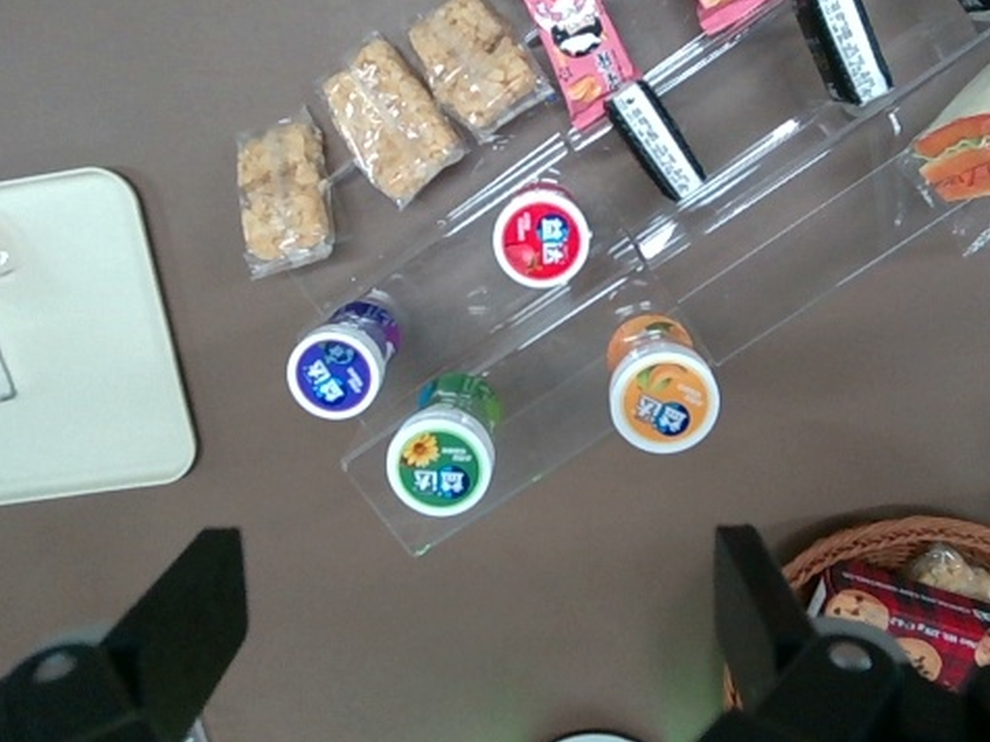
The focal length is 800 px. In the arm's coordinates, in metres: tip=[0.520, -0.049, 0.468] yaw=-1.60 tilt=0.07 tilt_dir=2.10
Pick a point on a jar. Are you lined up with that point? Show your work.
Jar: pixel (664, 387)
Where the gripper would land: (556, 262)
Offset right in the image ≈ 0.057 m
Offset up in the image ≈ -0.053 m
Image right, in the arm's axes = (cos(yaw), sin(yaw)) = (cos(-1.60), sin(-1.60)) = (-0.029, -1.000)
Image up, in the arm's axes = (-sin(yaw), cos(yaw)) = (1.000, -0.029)
Move = offset right × image right + offset up × image up = 0.057 × (-0.029, -1.000) + (-0.053) × (1.000, -0.029) = (-0.055, -0.055) m
New position = tip + move = (0.520, -0.049) + (-0.055, -0.055) = (0.465, -0.104) m
Distance to move = √((-0.055)² + (-0.055)²) = 0.078 m
Lined up (within 0.02 m)? 0.078 ≥ 0.02, so no
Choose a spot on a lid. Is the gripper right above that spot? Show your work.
Lid: pixel (441, 456)
Where the gripper would land: (556, 262)
Offset right in the image ≈ -0.058 m
Offset up in the image ≈ -0.091 m
Image right, in the arm's axes = (cos(yaw), sin(yaw)) = (cos(-1.60), sin(-1.60)) = (-0.029, -1.000)
Image up, in the arm's axes = (-sin(yaw), cos(yaw)) = (1.000, -0.029)
Move = offset right × image right + offset up × image up = -0.058 × (-0.029, -1.000) + (-0.091) × (1.000, -0.029) = (-0.089, 0.061) m
New position = tip + move = (0.520, -0.049) + (-0.089, 0.061) = (0.431, 0.012) m
Distance to move = √((-0.089)² + 0.061²) = 0.108 m
Lined up (within 0.02 m)? 0.108 ≥ 0.02, so no
